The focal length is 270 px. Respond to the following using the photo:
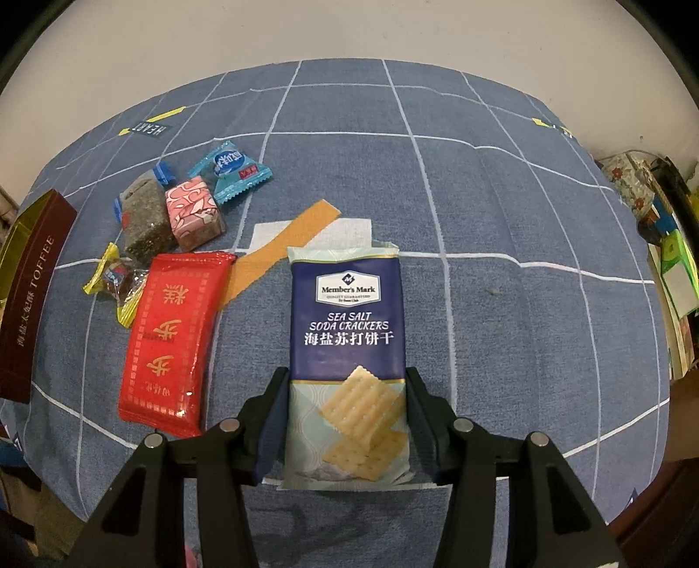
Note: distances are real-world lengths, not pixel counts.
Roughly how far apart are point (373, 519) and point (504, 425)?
0.082m

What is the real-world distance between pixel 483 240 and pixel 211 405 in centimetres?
18.8

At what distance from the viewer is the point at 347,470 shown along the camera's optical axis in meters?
0.099

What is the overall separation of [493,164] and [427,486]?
0.804 feet

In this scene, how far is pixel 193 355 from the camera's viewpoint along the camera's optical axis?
0.118 metres

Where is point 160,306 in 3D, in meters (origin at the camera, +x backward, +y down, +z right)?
(-0.125, 0.002, -0.104)

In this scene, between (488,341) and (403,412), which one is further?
(488,341)

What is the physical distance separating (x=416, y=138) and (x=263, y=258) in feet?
0.549

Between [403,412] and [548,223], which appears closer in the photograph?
[403,412]

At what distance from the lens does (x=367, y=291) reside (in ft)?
0.402

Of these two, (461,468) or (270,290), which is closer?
(461,468)

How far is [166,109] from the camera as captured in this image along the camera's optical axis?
0.257m

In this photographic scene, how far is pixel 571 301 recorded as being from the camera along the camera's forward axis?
13.9cm

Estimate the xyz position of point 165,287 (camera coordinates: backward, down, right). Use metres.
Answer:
(-0.130, -0.009, -0.103)

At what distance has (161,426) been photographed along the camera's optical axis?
0.108 metres

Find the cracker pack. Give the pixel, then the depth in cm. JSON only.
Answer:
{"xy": [348, 350], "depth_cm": 11.4}

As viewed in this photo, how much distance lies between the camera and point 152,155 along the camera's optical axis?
20.6 centimetres

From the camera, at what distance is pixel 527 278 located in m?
0.144
